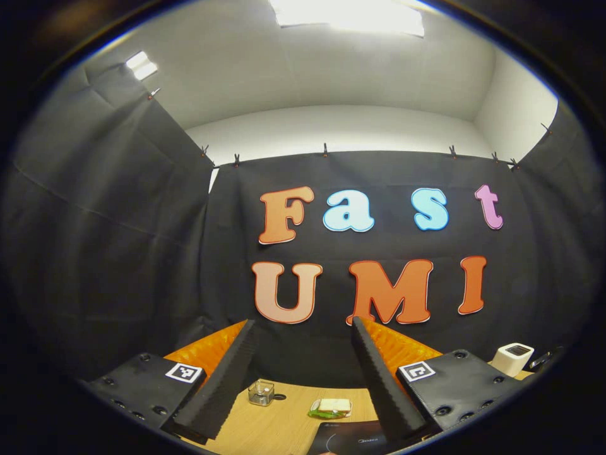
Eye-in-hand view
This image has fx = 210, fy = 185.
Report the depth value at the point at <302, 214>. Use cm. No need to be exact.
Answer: about 100 cm
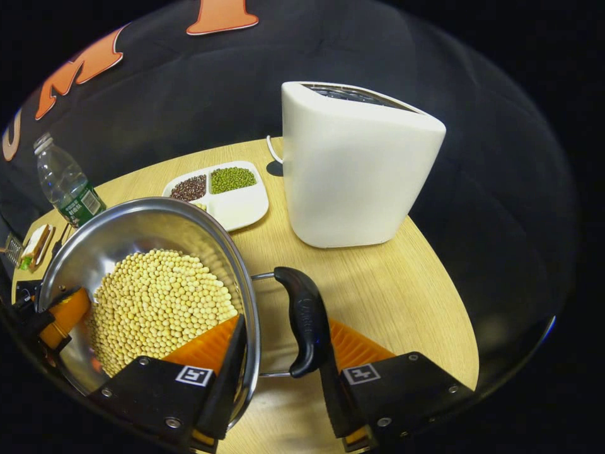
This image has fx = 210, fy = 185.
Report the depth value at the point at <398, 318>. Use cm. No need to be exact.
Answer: about 16 cm
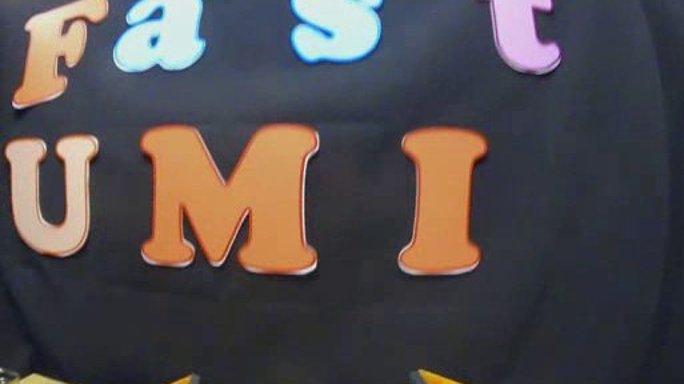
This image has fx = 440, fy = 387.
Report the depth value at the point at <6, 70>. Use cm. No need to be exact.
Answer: about 76 cm
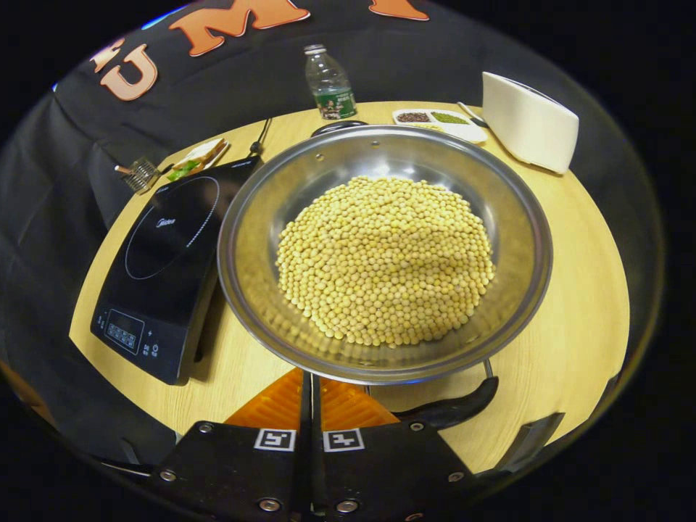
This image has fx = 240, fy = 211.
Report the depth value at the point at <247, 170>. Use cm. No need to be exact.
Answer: about 28 cm
